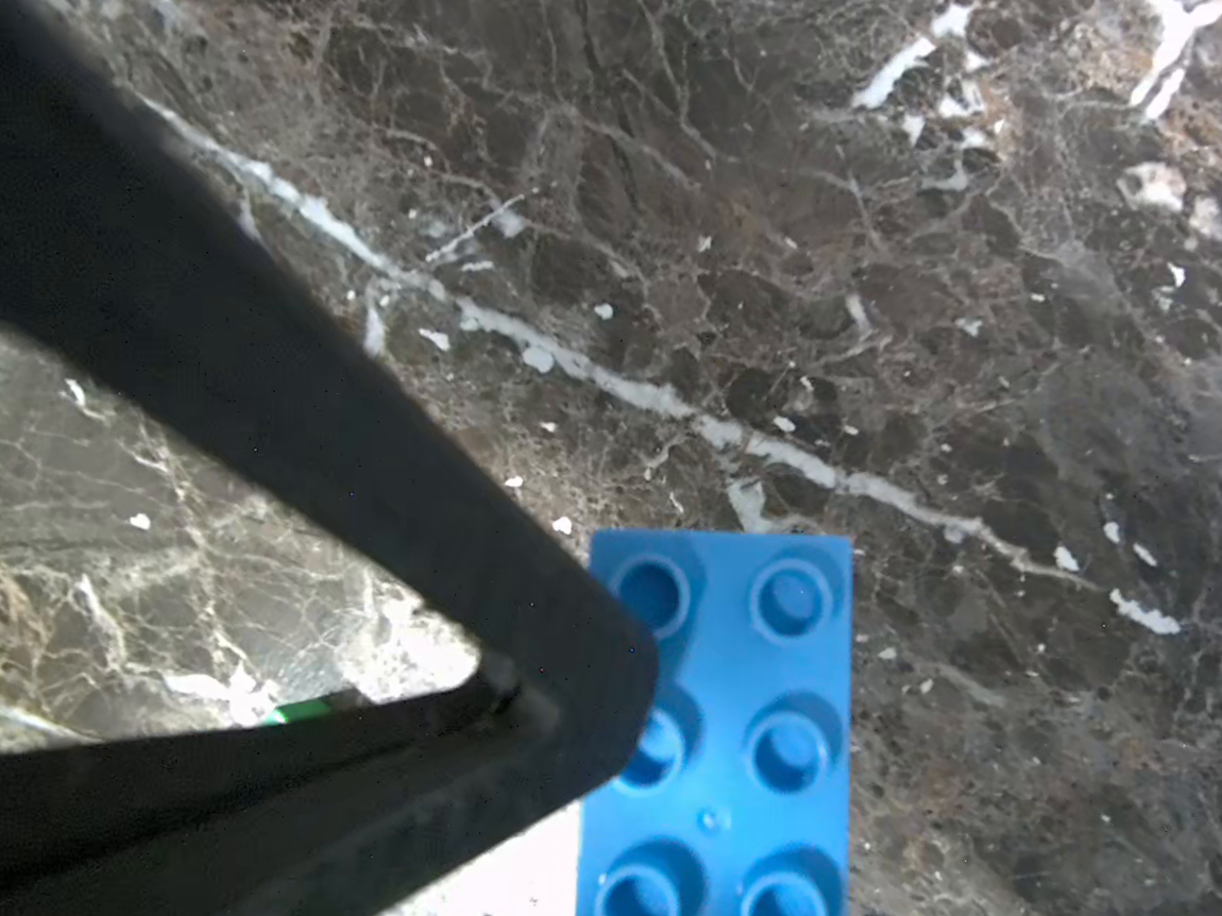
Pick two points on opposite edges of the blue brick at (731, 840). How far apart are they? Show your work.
Real size ~ 3.1 cm
Edge pixels: (580, 837), (847, 844)
Apparent size = sqrt((847 - 580)**2 + (844 - 837)**2) = 267 px
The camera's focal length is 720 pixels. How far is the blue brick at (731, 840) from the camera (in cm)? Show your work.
Depth = focal length * real size / apparent size = 720 * 3.1 / 267 = 8.4 cm
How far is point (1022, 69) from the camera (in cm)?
19.0
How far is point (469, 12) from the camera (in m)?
0.20
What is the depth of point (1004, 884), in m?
0.17
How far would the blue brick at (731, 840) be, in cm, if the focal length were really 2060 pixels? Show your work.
Depth = focal length * real size / apparent size = 2060 * 3.1 / 267 = 23.9 cm
